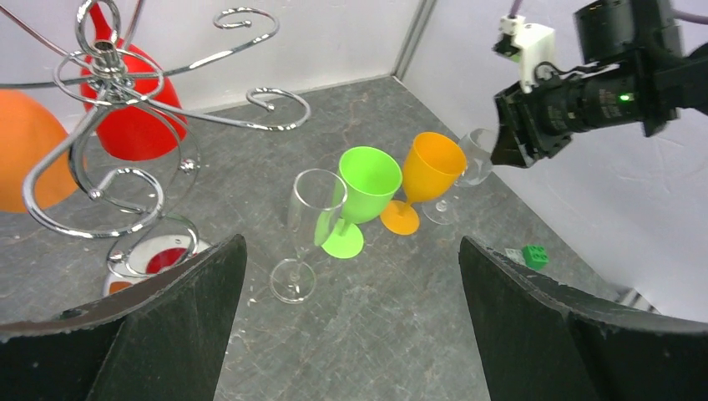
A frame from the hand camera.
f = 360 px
- How far should you strafe to line up with the orange goblet at pixel (421, 188)? Answer in a sentence.
- For the fingers to line up with the orange goblet at pixel (421, 188), the hand should shift 9.6 centimetres to the right.
